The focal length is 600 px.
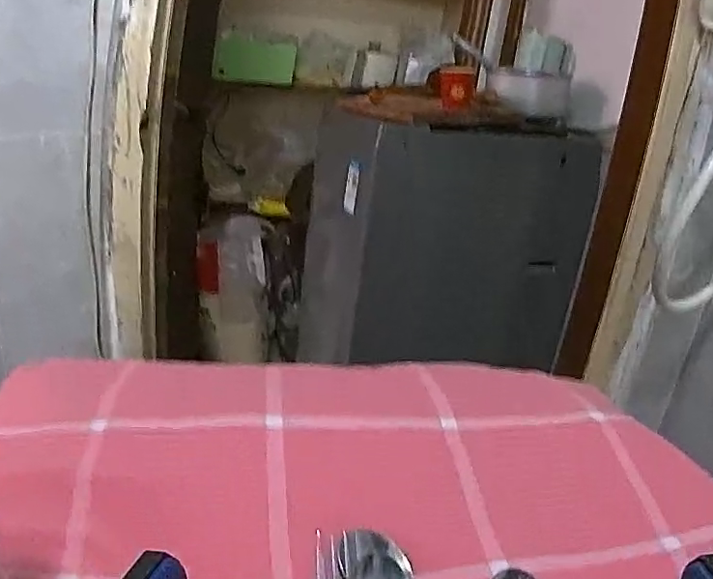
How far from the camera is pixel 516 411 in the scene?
1.172ft

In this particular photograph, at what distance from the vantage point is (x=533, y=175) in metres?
1.115

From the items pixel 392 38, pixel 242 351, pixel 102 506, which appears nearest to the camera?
pixel 102 506

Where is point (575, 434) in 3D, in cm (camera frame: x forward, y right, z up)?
(33.6, 13.2, -8.6)

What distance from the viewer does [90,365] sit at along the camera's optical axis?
0.383 meters

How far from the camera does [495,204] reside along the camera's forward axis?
3.649ft

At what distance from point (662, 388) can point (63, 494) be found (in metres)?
0.875

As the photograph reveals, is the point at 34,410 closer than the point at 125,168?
Yes

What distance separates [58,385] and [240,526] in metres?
0.174

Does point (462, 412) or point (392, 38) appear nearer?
point (462, 412)

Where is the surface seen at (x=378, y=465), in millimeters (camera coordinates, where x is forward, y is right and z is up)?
(303, 11, -92)

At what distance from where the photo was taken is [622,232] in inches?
32.52

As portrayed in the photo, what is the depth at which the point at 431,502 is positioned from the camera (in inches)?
11.16

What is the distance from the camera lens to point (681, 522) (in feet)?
0.903

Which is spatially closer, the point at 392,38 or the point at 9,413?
the point at 9,413

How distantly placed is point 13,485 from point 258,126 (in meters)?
1.681

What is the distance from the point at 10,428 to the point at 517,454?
0.300m

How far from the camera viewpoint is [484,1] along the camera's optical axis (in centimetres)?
172.1

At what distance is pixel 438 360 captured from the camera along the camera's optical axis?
121.4 centimetres

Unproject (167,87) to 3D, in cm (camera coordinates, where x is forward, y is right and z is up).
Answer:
(69.1, -23.8, 25.7)

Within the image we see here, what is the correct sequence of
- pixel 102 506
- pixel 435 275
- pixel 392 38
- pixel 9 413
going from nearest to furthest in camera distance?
pixel 102 506 < pixel 9 413 < pixel 435 275 < pixel 392 38

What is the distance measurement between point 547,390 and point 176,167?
3.985 feet

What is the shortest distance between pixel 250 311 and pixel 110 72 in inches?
42.22
